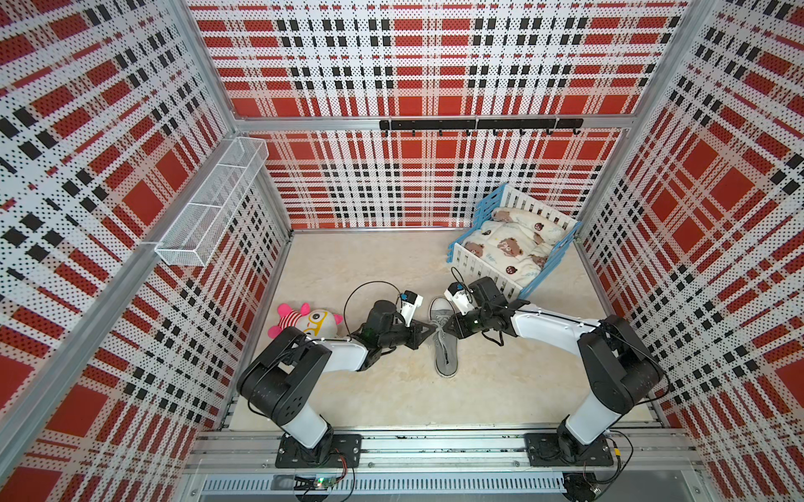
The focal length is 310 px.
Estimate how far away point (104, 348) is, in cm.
55.2
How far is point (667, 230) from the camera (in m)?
0.828
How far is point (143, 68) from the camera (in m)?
0.635
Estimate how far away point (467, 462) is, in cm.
73.8
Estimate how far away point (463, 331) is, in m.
0.798
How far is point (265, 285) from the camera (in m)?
1.128
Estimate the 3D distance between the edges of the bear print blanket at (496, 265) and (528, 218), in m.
0.206
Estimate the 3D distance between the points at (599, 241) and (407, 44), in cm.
92.5
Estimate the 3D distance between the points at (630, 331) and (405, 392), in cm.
57.5
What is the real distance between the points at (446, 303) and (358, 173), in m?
0.555
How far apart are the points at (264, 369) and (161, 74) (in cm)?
69.7
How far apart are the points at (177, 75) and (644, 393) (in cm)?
114.2
